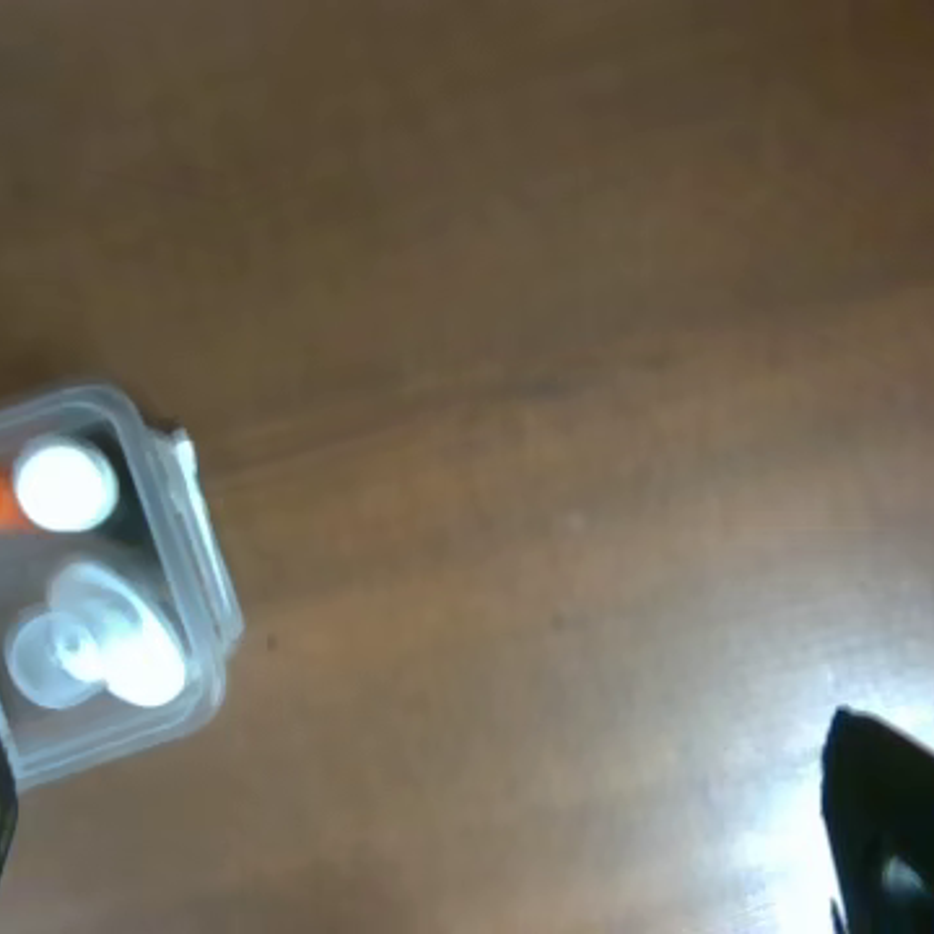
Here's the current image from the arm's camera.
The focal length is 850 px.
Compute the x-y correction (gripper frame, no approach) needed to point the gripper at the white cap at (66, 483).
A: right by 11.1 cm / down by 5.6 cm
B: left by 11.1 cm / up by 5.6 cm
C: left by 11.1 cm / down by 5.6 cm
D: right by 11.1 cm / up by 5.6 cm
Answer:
C
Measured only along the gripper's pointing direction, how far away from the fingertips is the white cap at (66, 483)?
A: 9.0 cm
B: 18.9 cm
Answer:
B
